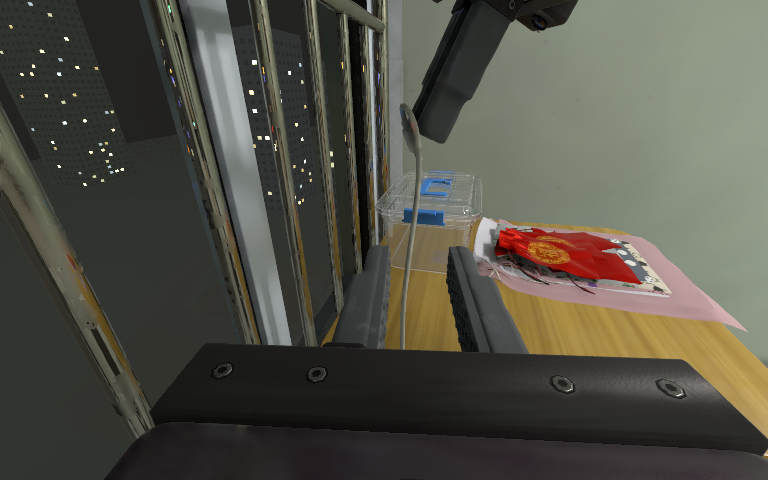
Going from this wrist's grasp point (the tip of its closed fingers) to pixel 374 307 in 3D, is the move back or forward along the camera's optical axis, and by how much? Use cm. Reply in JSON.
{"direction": "back", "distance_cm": 5.0}

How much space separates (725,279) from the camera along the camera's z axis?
942 millimetres

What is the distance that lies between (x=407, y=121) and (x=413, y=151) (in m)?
0.019

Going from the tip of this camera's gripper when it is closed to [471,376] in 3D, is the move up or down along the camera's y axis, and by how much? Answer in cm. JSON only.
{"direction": "down", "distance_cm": 1.7}

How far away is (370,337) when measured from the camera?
0.098 m

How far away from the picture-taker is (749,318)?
0.973 metres

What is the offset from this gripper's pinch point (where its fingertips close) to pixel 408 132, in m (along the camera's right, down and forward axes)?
(-0.002, -0.080, 0.043)

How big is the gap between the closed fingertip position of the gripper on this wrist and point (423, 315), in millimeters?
396

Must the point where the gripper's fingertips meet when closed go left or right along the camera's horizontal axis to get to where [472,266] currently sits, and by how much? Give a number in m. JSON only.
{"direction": "right", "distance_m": 0.020}

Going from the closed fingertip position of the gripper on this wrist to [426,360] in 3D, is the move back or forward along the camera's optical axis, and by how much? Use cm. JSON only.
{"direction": "back", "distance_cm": 9.1}

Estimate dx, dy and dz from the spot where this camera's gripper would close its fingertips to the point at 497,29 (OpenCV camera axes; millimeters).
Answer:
(45, -127, 15)

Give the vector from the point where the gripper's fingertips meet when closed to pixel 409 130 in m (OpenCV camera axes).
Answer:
(-0.001, -0.081, 0.043)

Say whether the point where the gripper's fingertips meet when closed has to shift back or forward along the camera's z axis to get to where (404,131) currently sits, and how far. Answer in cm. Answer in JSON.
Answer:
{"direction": "forward", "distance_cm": 4.7}

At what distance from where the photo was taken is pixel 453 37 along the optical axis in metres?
0.198

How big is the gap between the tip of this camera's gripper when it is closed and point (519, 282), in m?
0.508

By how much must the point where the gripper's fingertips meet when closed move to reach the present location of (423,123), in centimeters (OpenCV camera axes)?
(0.6, -8.2, 3.3)

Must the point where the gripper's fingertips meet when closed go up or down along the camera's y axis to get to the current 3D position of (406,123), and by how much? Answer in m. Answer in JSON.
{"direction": "up", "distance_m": 0.086}

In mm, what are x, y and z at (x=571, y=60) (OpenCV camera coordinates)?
(469, -449, 808)
